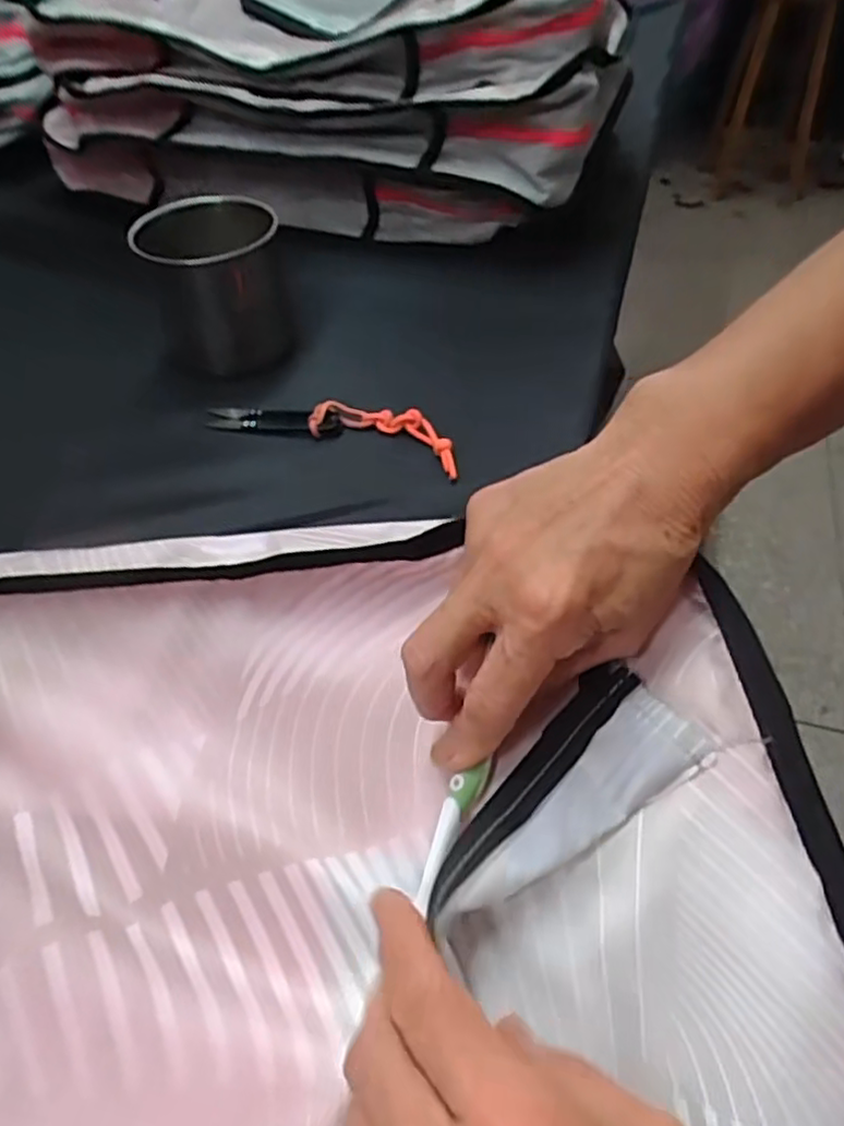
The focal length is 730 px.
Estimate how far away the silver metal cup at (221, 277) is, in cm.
55.1
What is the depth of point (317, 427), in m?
0.48
